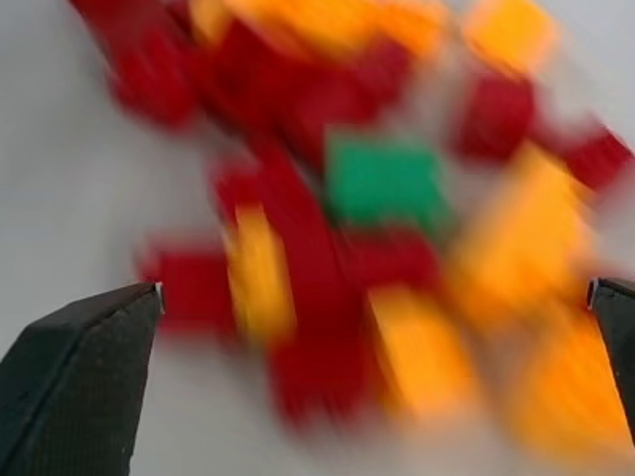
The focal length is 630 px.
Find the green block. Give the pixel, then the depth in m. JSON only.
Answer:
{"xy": [388, 180], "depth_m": 0.208}

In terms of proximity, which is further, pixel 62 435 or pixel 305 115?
pixel 305 115

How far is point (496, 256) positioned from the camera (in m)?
0.194

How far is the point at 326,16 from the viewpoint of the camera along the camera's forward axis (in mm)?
260

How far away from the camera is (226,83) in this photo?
235mm

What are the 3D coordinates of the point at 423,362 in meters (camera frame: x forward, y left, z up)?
(0.175, -0.030, -0.035)

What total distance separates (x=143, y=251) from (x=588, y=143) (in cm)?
17.0

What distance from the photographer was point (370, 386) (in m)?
0.176

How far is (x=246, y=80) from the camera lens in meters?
0.233

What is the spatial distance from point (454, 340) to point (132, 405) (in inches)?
5.66

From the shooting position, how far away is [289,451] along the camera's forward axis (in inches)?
7.34

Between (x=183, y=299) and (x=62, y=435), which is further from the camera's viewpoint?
(x=183, y=299)

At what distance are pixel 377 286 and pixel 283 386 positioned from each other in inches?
1.59

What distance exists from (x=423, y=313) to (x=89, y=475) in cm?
12.6

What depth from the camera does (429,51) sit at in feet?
0.896

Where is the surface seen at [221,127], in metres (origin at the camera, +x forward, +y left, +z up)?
(0.247, 0.037, 0.043)

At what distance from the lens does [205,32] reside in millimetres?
242
